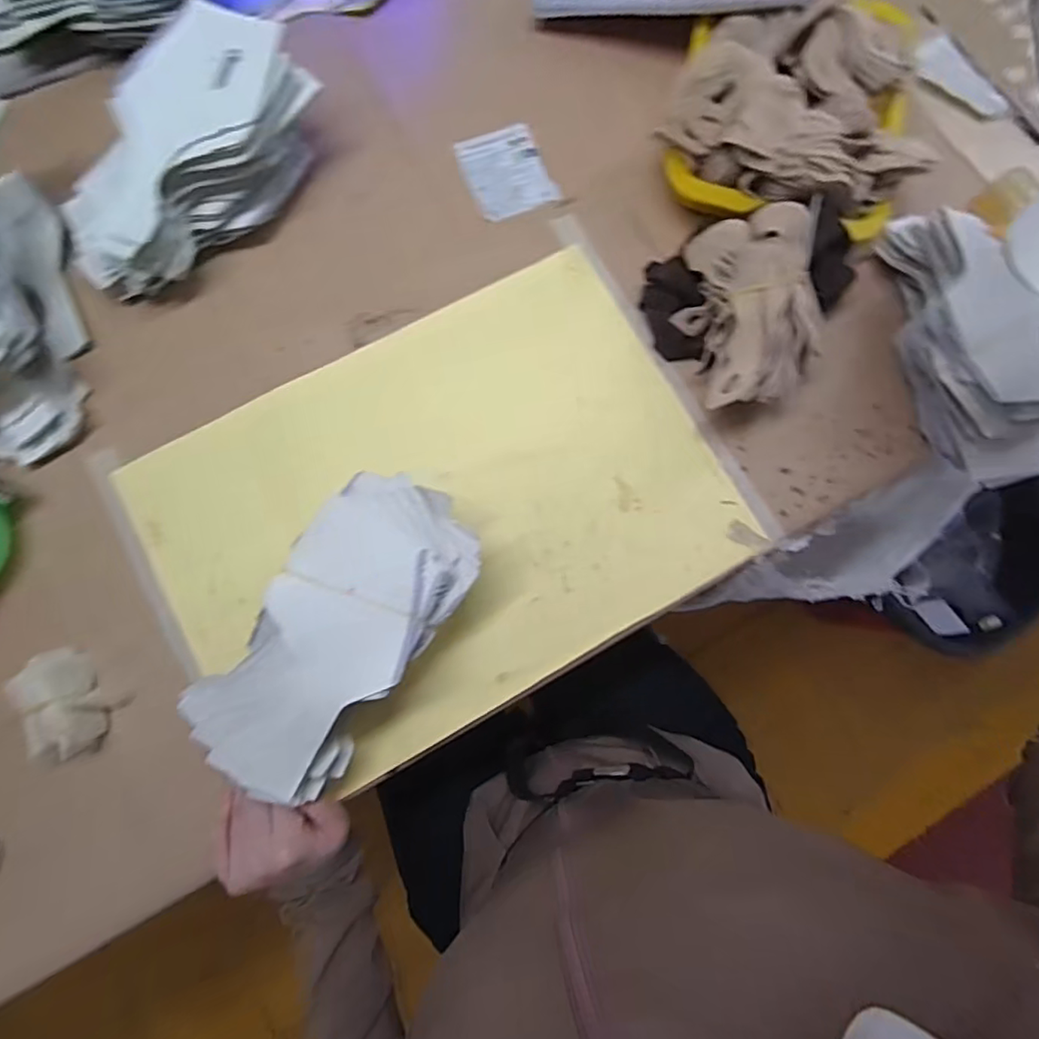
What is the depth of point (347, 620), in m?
0.378
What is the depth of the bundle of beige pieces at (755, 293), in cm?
48.7
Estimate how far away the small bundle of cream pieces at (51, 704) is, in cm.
43.9
